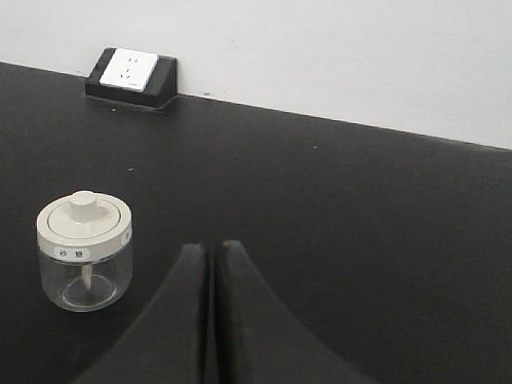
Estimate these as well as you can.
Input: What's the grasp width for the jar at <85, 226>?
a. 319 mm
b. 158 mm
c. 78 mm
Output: c.
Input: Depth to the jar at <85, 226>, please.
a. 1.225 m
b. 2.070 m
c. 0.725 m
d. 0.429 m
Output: d.
